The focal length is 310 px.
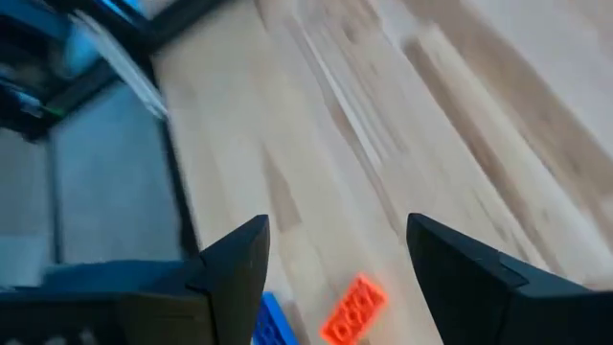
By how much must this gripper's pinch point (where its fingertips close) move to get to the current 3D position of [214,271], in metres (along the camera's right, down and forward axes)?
(-0.032, 0.003, -0.043)

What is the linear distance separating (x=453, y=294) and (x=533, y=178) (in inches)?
9.86

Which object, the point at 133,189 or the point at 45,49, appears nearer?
the point at 133,189

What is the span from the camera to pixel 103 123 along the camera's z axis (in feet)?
1.659

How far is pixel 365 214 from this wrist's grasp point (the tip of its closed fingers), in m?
0.210

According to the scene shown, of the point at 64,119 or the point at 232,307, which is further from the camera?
the point at 64,119

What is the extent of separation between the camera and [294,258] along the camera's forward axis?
32.8cm

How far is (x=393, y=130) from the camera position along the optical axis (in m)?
0.326

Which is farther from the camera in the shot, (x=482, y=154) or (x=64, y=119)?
(x=64, y=119)

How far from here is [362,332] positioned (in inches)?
10.55

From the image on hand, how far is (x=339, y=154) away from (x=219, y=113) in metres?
0.183

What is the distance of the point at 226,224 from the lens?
1.211ft

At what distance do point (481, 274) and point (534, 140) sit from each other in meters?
0.271

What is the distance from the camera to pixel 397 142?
0.320m

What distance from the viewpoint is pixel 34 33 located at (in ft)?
6.869

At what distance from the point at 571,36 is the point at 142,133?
53.3 centimetres

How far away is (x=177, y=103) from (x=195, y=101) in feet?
0.112

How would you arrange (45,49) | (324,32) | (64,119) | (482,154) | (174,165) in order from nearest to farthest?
(482,154) < (324,32) < (174,165) < (64,119) < (45,49)

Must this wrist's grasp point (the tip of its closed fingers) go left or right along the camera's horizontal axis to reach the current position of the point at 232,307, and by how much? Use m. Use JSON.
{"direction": "left", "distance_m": 0.029}

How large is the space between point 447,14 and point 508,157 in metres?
0.171

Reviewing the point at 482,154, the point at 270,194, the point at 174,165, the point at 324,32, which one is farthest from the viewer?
the point at 174,165

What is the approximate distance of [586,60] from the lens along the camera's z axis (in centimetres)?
27.8

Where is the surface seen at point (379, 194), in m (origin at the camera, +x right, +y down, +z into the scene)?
(0.068, 0.021, 0.314)

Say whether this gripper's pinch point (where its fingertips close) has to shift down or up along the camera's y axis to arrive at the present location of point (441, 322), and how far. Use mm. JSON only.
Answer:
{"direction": "down", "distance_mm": 22}

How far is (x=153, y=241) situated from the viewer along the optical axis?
403 mm

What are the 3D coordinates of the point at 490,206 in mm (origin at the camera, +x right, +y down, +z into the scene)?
(159, 30, 275)

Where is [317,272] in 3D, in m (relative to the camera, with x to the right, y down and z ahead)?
(0.005, 0.101, 0.315)
